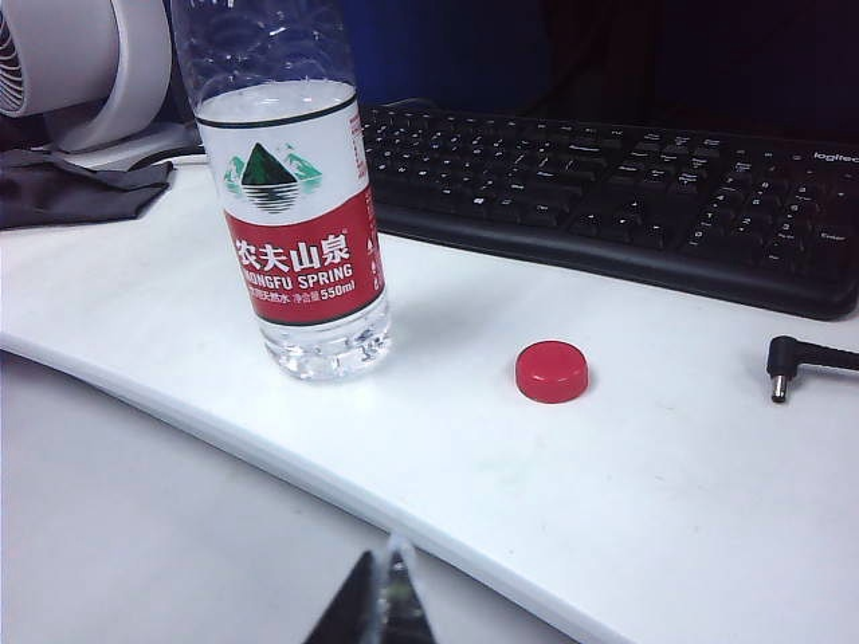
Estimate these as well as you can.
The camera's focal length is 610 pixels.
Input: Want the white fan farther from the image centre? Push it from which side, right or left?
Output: right
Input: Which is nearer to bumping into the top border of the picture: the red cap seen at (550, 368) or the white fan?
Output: the white fan
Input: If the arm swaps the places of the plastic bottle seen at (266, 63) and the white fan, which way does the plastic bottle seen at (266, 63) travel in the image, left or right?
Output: left
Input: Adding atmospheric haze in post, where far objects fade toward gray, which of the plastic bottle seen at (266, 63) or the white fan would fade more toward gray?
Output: the white fan
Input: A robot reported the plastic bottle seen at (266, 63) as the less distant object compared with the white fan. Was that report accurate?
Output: yes
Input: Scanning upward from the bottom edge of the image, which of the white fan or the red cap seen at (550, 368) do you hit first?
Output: the red cap
